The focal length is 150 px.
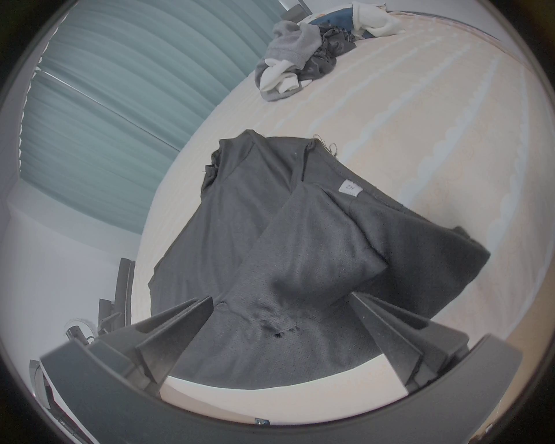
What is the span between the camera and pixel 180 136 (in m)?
1.18

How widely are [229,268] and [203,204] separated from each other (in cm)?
17.5

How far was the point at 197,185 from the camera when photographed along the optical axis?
381 millimetres

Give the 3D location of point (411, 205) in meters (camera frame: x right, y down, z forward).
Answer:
(0.105, -0.013, 0.092)

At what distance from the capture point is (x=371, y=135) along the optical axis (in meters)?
0.13

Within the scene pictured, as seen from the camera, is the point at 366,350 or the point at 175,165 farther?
the point at 175,165

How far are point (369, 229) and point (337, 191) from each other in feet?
0.16

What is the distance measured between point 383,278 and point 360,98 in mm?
227

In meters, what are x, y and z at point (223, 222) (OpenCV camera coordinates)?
(-0.083, 0.000, 0.225)

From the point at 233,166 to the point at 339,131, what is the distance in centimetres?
19.1

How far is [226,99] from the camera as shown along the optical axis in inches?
31.81

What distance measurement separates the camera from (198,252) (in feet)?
0.80

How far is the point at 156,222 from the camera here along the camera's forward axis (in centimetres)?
65.3

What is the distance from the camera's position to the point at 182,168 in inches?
26.21

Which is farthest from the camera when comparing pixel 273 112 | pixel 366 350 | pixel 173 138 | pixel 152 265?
pixel 173 138

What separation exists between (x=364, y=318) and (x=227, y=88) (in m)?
1.59

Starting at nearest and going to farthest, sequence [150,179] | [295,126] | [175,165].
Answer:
[295,126] → [175,165] → [150,179]

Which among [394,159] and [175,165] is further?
[175,165]

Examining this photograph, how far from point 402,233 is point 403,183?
4.9 cm

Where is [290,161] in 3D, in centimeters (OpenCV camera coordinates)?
(1.6, -7.7, 18.1)

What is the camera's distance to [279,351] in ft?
0.35

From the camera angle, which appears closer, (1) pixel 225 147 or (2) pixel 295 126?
(2) pixel 295 126

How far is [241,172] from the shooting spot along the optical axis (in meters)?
0.24
